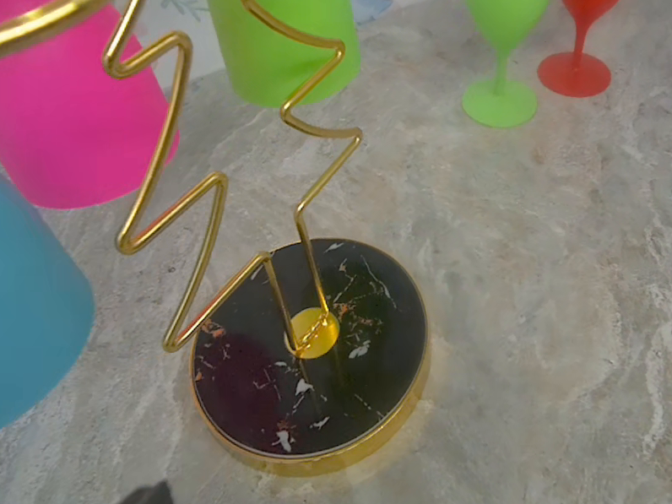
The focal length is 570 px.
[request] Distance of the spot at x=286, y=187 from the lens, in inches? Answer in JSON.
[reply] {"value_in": 19.9}
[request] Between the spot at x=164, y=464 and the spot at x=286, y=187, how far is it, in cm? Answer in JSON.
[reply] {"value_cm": 22.1}
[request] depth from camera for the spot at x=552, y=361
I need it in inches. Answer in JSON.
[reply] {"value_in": 14.4}
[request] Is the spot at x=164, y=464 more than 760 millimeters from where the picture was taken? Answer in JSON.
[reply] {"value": false}
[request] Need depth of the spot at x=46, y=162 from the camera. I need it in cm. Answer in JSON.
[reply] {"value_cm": 28.8}
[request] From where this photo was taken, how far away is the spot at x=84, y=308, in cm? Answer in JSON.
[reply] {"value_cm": 25.7}
